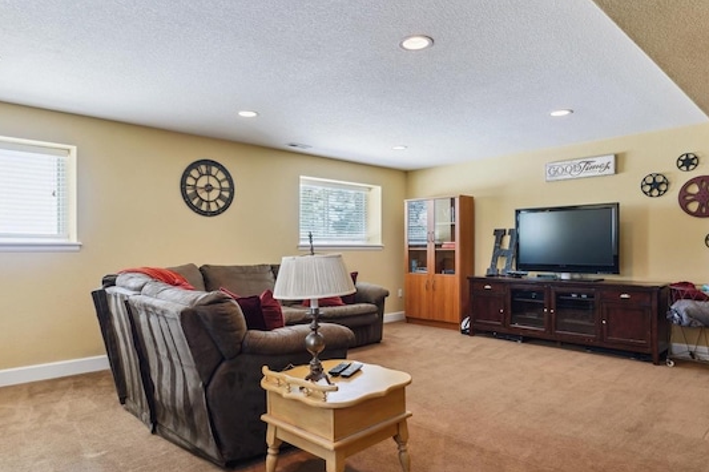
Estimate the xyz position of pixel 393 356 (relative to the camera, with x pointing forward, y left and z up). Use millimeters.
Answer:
(4555, -390, -1212)

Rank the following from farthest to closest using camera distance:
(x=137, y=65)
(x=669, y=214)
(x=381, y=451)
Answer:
(x=669, y=214) → (x=137, y=65) → (x=381, y=451)

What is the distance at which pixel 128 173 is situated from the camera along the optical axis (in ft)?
14.8

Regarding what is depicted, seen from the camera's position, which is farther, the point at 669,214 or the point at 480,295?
the point at 480,295

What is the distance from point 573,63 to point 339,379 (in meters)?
2.47

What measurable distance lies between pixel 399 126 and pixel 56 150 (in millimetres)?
3147

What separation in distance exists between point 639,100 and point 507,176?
7.51 feet

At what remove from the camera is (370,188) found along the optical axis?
6897mm

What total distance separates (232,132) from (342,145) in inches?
50.4

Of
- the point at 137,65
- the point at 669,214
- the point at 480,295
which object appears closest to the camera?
the point at 137,65

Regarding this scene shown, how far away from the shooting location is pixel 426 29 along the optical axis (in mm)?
2538

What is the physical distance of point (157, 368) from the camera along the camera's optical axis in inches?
105

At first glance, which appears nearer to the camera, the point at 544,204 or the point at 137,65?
the point at 137,65

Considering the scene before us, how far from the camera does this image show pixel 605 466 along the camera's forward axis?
2.25m

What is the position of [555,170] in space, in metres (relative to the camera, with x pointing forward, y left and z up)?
(5.46, -2.41, 0.78)

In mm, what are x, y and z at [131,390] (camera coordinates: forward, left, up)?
(3115, 1497, -1039)

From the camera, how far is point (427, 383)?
366 cm

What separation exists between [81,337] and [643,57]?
16.2 ft

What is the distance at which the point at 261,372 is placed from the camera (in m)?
2.37

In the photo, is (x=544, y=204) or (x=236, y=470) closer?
(x=236, y=470)

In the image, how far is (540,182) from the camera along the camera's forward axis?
5.62m

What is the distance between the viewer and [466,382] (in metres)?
3.68

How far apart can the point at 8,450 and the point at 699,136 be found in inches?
236
